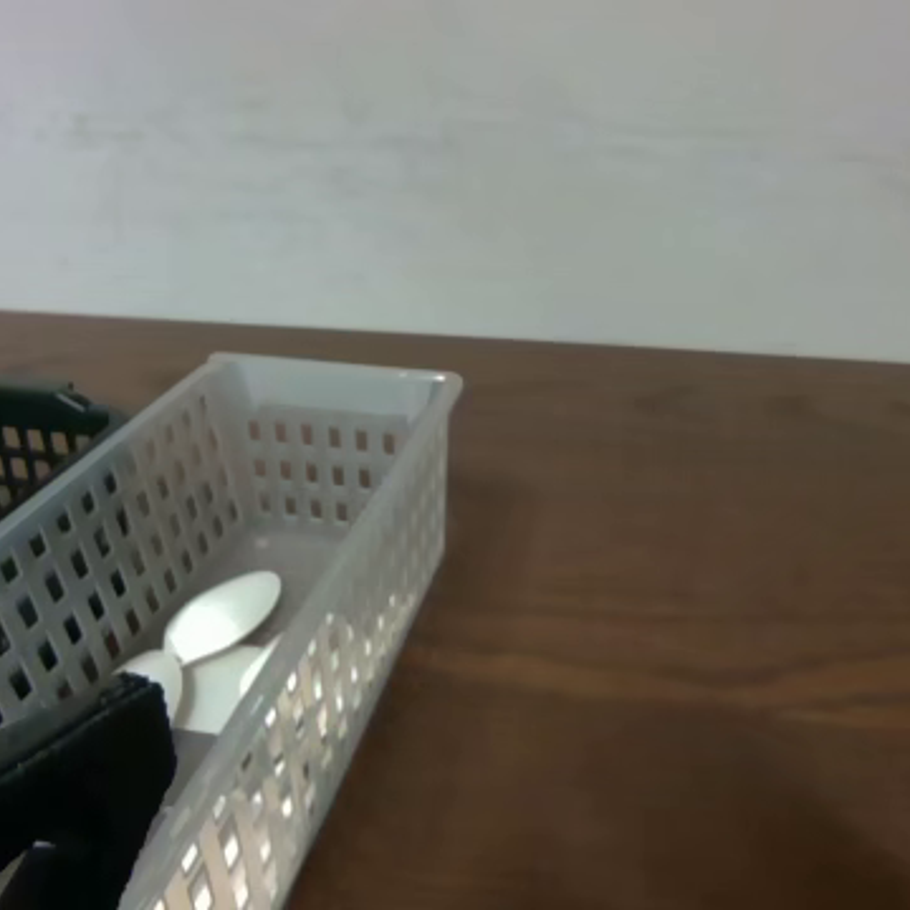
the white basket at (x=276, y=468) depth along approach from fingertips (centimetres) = 28.1
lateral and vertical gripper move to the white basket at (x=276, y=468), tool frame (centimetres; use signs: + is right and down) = -13.1, 10.0
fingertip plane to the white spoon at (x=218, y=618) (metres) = 0.213
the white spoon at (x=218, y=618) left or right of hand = left
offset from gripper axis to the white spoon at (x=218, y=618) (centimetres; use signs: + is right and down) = -14.0, 13.7
